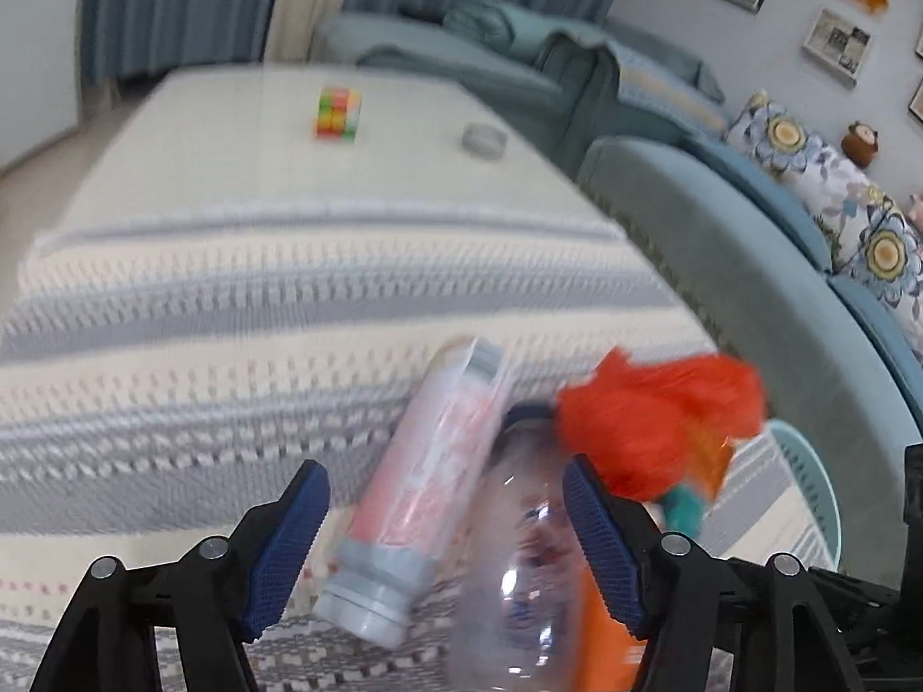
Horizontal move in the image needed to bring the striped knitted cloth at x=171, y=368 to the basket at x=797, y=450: right.
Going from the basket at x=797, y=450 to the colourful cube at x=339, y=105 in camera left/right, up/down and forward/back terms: 70 cm to the left, 47 cm up and 3 cm back.
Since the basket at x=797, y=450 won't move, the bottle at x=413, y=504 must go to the right in the image to meet it.
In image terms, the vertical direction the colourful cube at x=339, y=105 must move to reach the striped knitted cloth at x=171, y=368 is down.
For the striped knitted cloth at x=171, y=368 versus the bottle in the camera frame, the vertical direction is up.
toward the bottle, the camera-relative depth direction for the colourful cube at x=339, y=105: closer
